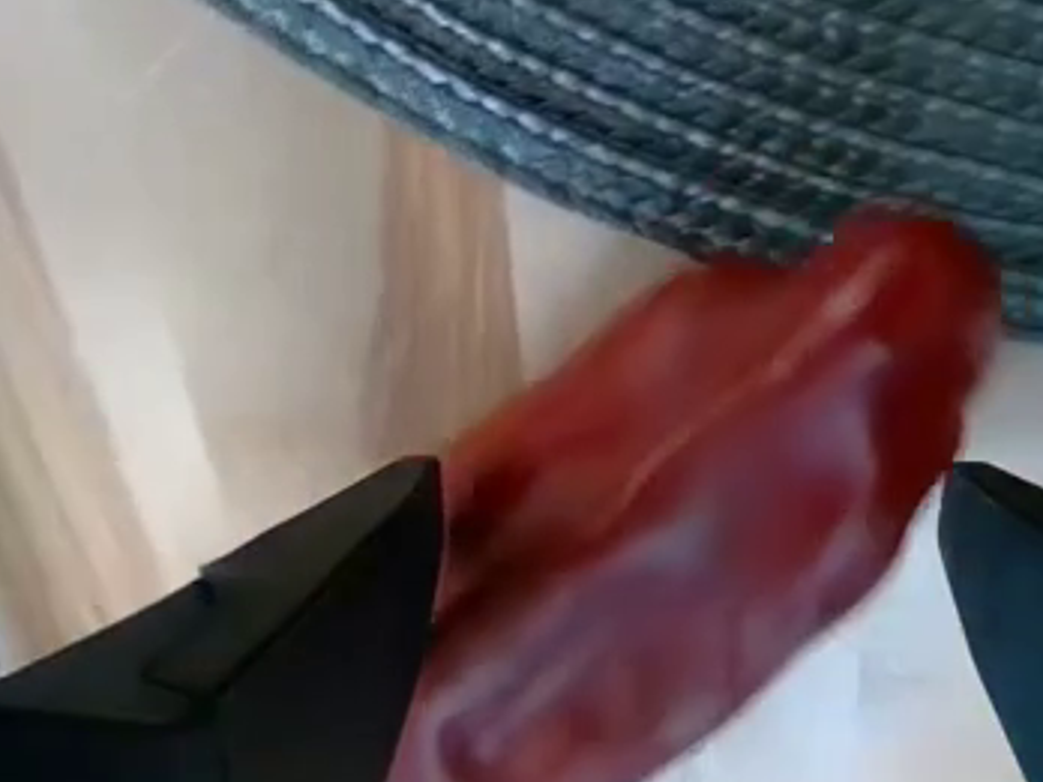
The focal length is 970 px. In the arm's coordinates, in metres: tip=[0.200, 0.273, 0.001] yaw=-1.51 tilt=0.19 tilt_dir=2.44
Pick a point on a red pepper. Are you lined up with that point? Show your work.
Red pepper: pixel (687, 489)
Going straight down, the gripper lands at: (713, 507)
Error right in the picture ~ -0.002 m
Error up in the picture ~ 0.009 m
Picture right, in the arm's axes = (cos(yaw), sin(yaw)) = (cos(-1.51), sin(-1.51)) = (0.061, -0.998)
Picture up, in the arm's axes = (-sin(yaw), cos(yaw)) = (0.998, 0.061)
Move = error right * picture right + error up * picture up = -0.002 * (0.061, -0.998) + 0.009 * (0.998, 0.061) = (0.009, 0.003) m
New position = tip + move = (0.200, 0.273) + (0.009, 0.003) = (0.209, 0.276) m
Distance to move = sqrt(0.009**2 + 0.003**2) = 0.009 m
Lined up (within 0.02 m)? 0.009 < 0.02, so yes
